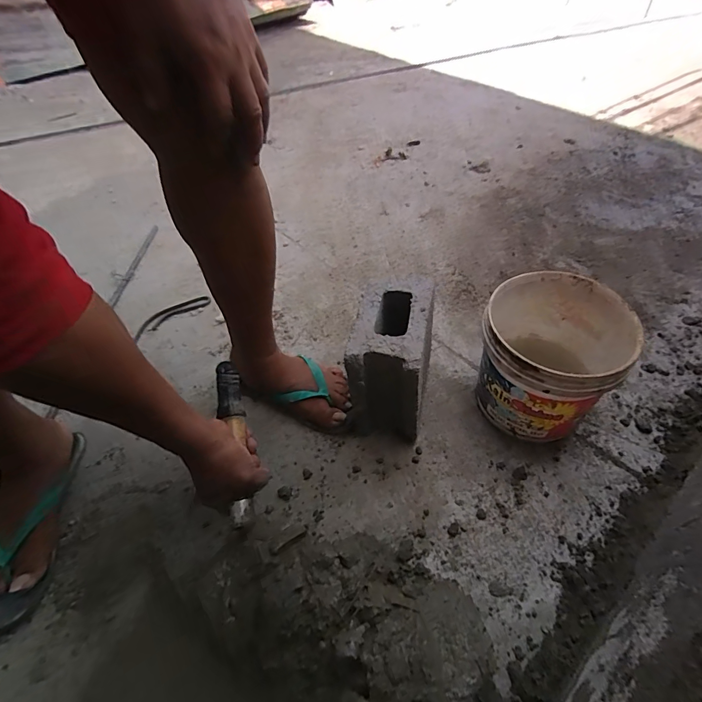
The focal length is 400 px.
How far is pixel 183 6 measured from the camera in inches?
12.41

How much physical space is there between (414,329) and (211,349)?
44.5cm

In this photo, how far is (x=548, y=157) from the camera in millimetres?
1210

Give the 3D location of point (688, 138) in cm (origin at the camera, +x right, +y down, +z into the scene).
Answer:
(122.4, -76.7, 134.5)

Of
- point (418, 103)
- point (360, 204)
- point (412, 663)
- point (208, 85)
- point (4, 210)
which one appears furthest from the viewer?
point (418, 103)

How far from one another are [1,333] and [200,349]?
0.497 meters

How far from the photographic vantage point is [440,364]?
2.345 feet

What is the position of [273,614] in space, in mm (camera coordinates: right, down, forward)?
(-81, 283, 430)

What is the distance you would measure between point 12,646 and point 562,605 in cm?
64.8

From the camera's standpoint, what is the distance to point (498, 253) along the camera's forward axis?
0.913 metres

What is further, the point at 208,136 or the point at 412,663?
the point at 412,663

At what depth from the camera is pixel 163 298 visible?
35.12 inches

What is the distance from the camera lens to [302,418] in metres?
0.653

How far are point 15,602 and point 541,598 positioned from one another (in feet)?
2.079

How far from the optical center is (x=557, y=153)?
48.20 inches

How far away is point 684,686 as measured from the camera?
0.206 metres

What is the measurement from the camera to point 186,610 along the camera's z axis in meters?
0.485

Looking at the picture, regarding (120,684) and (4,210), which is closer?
(4,210)

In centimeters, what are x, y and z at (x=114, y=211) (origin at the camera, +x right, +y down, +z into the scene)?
(-64.4, -38.4, 115.2)

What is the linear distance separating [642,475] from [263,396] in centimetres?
58.9

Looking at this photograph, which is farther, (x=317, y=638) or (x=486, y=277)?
(x=486, y=277)

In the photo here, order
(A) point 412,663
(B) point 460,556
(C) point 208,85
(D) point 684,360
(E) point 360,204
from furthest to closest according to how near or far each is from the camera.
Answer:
(E) point 360,204 > (D) point 684,360 > (B) point 460,556 > (A) point 412,663 > (C) point 208,85

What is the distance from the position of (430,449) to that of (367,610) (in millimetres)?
239
